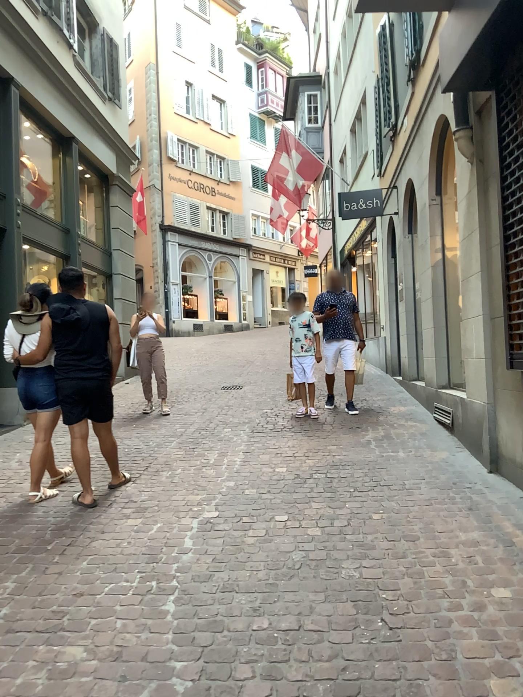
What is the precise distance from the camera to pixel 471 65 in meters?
3.73

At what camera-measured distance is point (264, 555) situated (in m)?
3.00

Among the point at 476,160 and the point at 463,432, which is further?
the point at 463,432

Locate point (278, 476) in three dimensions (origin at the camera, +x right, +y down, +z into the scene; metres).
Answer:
(0.13, 1.02, 4.36)

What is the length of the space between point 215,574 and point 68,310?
209 centimetres

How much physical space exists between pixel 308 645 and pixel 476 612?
0.72 m

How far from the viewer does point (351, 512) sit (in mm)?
3545

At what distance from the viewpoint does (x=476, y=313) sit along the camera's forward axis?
435 cm

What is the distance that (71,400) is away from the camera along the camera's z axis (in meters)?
4.03

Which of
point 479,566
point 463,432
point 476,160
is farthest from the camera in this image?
point 463,432

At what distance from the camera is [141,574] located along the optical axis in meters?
2.85

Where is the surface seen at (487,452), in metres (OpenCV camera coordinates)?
(1.68, 0.82, 4.28)

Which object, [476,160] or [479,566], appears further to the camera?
[476,160]

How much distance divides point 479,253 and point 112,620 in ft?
11.2

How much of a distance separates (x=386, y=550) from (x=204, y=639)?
112cm

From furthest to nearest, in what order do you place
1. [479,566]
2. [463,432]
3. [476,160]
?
[463,432] → [476,160] → [479,566]

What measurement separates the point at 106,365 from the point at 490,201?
9.70ft

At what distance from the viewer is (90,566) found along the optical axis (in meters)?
2.98

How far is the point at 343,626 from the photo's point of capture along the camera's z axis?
7.60 ft

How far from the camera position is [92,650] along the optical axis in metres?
2.24

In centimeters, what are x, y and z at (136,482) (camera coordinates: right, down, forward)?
(-94, 107, 438)

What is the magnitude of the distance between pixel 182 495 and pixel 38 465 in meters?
1.11
